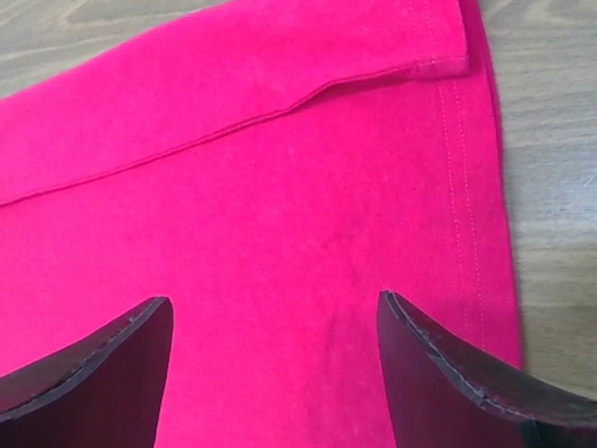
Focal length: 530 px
Estimate how far from the lens the point at (423,239) is.
1. 138 millimeters
2. 240 millimeters
2.
Relative to the camera, is the point at (77,431) nearer than the point at (313,279)?
1. No
2. Yes
2.
Which one's further back, the point at (93,280) or the point at (297,383)?
1. the point at (93,280)
2. the point at (297,383)
1.
How far off is the point at (227,240) from the point at (77,431)?
1. 213 millimeters
2. 148 millimeters
1.
depth check: the point at (72,58) beyond the point at (227,240)?
1. No
2. Yes
2.
How far off is the point at (313,279) from the point at (72,58)?
1. 645 millimeters
2. 246 millimeters
3. 152 millimeters
4. 398 millimeters
2.
